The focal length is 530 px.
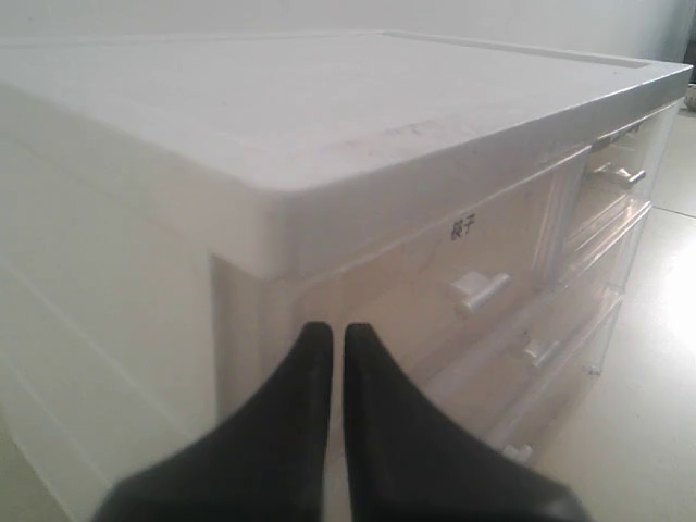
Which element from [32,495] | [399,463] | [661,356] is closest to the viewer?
[399,463]

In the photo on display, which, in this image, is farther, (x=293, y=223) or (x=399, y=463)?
(x=293, y=223)

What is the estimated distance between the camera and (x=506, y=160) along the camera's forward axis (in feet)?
0.59

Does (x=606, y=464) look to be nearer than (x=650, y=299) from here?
Yes

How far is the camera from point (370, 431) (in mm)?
71

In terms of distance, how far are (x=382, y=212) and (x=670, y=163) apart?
1.02 m

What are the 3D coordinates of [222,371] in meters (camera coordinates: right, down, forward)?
(-0.033, 0.036, 0.144)

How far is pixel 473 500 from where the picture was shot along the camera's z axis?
0.05 meters

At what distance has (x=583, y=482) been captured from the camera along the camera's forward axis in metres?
0.34

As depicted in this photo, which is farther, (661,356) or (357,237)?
(661,356)

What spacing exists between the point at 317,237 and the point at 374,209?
2.0cm

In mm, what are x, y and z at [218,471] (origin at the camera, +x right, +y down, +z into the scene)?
(-14, 26, 60)

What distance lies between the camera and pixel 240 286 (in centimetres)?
12.6

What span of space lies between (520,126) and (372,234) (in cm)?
8.1

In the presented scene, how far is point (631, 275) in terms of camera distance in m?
0.58

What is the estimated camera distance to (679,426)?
0.38 meters

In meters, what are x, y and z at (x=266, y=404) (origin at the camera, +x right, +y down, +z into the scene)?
(-0.012, 0.025, 0.080)

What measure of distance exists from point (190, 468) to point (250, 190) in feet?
0.20

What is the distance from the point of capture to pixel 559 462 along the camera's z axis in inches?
13.84

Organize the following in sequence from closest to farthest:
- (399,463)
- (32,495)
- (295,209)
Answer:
(399,463) → (295,209) → (32,495)

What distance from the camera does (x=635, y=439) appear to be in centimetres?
37.0

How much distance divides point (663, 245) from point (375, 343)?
67.2 cm

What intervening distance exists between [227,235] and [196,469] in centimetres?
6.5
